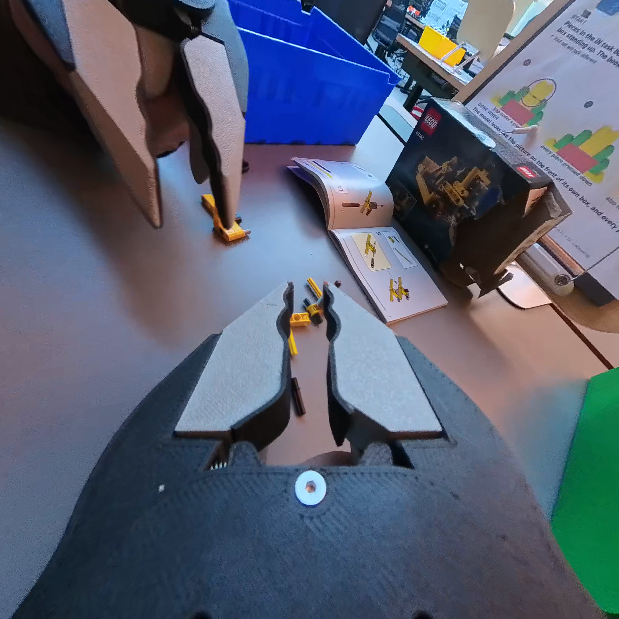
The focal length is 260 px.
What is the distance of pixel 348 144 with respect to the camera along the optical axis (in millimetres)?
430

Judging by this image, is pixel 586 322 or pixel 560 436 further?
pixel 586 322

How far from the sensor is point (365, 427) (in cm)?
6.7

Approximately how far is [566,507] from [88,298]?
1.178 feet

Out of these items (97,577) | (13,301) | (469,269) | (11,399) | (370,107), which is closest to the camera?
(97,577)

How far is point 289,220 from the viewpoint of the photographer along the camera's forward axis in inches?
10.71

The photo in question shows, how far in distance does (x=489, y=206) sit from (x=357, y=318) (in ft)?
0.756

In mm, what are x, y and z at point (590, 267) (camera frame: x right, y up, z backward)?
(272, 41, -251)

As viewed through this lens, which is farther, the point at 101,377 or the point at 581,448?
the point at 581,448

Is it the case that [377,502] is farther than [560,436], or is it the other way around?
[560,436]

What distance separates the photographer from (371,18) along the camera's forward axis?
109.5cm

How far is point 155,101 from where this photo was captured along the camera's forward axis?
0.532 feet

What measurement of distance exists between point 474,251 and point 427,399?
27.3 cm

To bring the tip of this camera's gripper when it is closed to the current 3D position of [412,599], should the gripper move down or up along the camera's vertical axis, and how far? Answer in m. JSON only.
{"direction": "down", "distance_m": 0.056}

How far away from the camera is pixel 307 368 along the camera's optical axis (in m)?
0.188

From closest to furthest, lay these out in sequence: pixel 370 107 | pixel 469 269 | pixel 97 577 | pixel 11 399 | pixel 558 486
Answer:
pixel 97 577 → pixel 11 399 → pixel 558 486 → pixel 469 269 → pixel 370 107

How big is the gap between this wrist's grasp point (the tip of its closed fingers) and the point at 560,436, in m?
0.288

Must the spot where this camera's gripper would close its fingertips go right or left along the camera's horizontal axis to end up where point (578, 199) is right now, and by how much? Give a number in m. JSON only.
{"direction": "right", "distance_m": 0.283}

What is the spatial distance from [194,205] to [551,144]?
385 millimetres

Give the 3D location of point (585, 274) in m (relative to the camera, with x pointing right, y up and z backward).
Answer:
(0.282, 0.036, -0.265)

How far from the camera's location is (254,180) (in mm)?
288

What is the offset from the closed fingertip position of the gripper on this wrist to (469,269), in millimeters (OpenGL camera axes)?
(205, 37, -180)

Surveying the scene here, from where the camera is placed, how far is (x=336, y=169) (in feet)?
1.017

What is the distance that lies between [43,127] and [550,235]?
49.9 cm

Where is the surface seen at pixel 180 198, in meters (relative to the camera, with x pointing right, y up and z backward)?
(-0.115, 0.099, -0.232)

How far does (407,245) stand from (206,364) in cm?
31.0

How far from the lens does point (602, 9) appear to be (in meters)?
0.268
